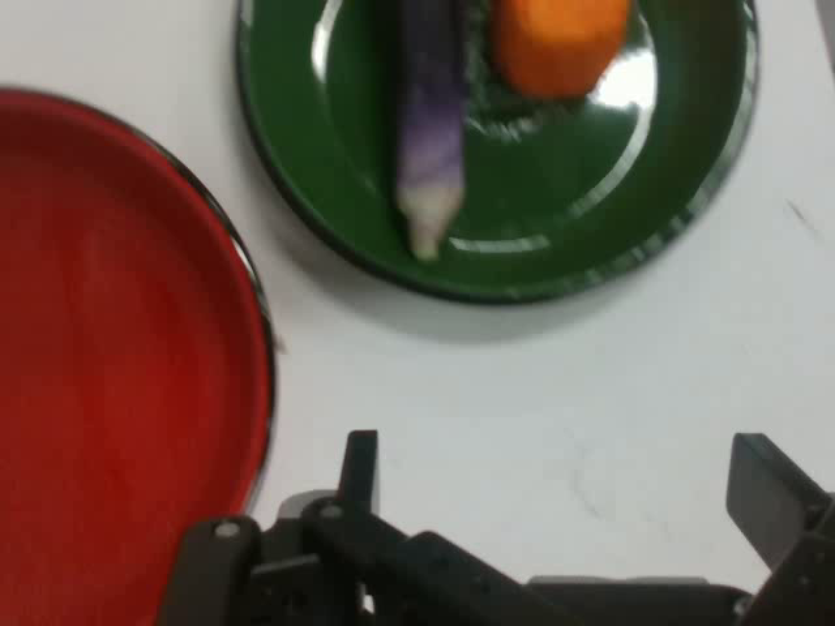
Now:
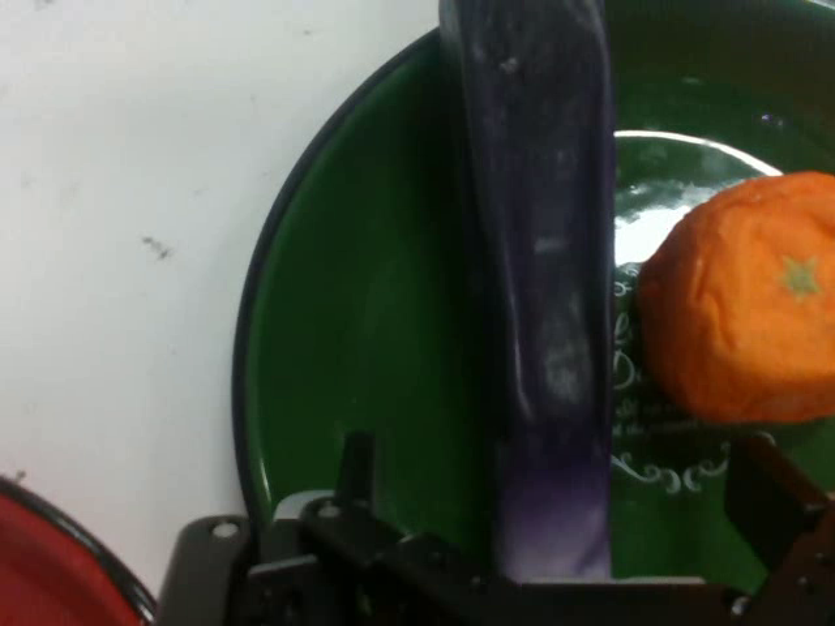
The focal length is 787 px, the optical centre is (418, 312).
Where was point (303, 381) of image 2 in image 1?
[278, 64]
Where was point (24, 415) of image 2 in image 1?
[88, 97]
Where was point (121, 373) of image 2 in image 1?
[153, 70]
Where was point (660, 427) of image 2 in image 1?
[499, 102]
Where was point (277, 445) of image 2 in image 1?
[264, 97]
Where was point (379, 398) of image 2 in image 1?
[325, 83]
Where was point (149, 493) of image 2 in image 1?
[177, 145]
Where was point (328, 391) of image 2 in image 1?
[293, 73]
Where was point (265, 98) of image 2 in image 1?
out of view
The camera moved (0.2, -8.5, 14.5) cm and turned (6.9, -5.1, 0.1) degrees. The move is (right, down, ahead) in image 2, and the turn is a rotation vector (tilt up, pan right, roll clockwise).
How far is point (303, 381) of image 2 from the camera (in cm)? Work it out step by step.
In image 1: (278, 64)
Lens distortion: small
Without the rotation = (278, 64) rotated by (-6.9, 5.1, -0.1) degrees = (352, 167)
Parallax in y = 167 - 381 = -214 px
Pixels from centre = 167 - 312 = -145 px
Depth = (focal length * move down - pixels from centre * move ahead) / parallax = (787 * (-8.5) - (-145) * 14.5) / (-214) = (-6689.5 - (-2102.5)) / (-214) = -4587 / (-214) = 21.4 cm
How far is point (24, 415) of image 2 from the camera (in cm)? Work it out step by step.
In image 1: (88, 97)
Lens distortion: small
Without the rotation = (88, 97) rotated by (-6.9, 5.1, -0.1) degrees = (174, 202)
Parallax in y = 202 - 415 = -213 px
Pixels from centre = 202 - 312 = -110 px
Depth = (focal length * move down - pixels from centre * move ahead) / parallax = (787 * (-8.5) - (-110) * 14.5) / (-213) = (-6689.5 - (-1595)) / (-213) = -5094.5 / (-213) = 23.9 cm
